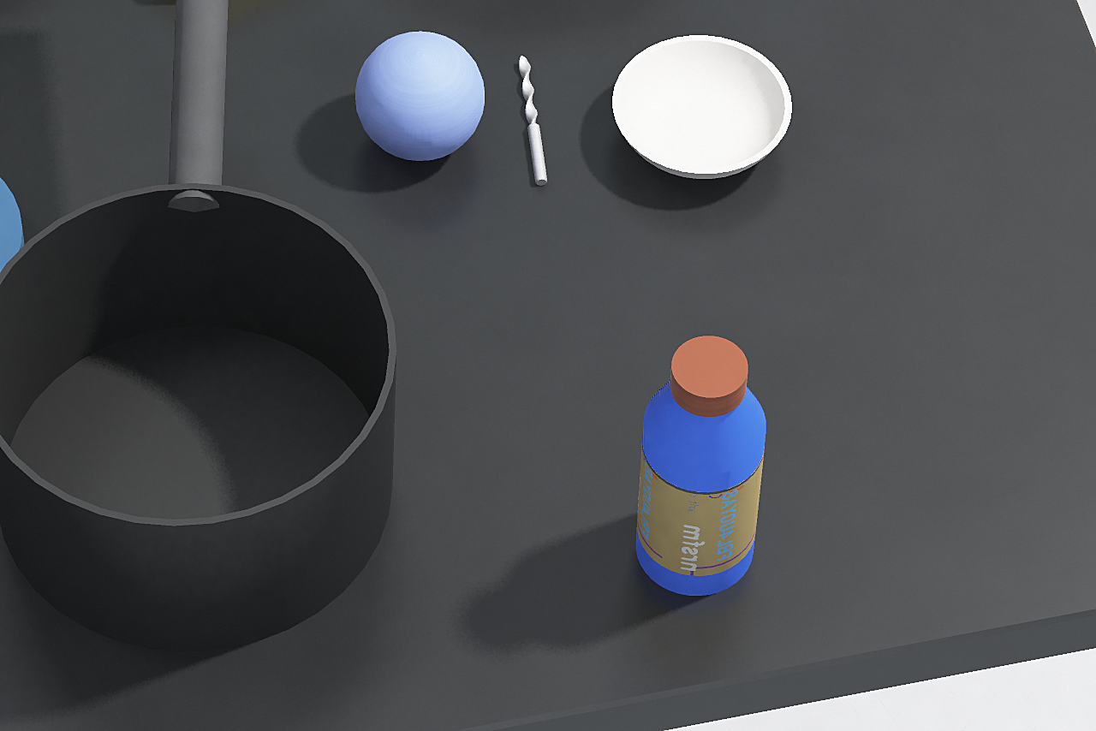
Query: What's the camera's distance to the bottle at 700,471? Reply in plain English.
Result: The camera is 1.69m from the bottle at 700,471.
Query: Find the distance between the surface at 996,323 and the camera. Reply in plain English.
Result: It's 1.85m away.
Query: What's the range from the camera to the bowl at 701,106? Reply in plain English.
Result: I'd estimate 1.92m.
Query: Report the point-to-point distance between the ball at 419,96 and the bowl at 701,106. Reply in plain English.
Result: The distance is about 0.14m.
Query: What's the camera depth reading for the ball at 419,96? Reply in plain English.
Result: That's 1.86m.
